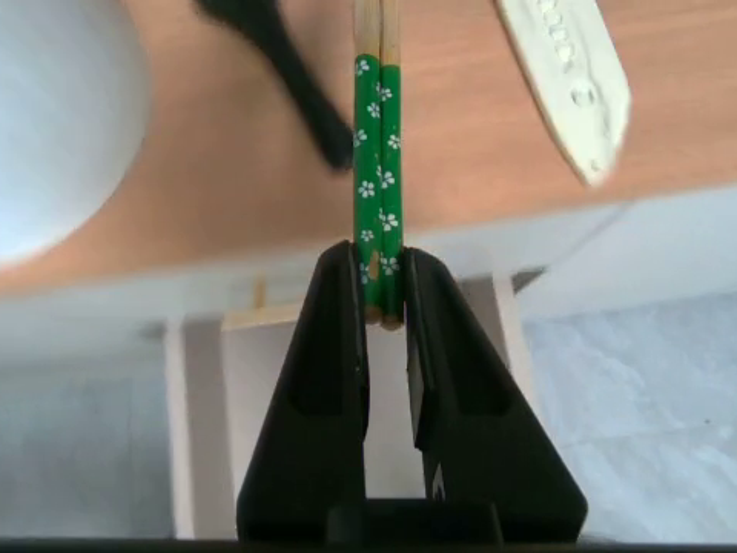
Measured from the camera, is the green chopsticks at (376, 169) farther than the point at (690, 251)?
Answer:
No
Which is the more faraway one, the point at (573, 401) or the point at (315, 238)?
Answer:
The point at (573, 401)
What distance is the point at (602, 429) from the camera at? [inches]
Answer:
39.3 inches
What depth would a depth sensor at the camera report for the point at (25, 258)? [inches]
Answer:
10.1 inches
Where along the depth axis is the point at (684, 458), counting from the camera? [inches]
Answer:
39.0 inches
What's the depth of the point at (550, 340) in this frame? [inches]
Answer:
39.8 inches
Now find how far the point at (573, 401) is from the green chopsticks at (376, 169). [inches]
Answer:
38.5 inches
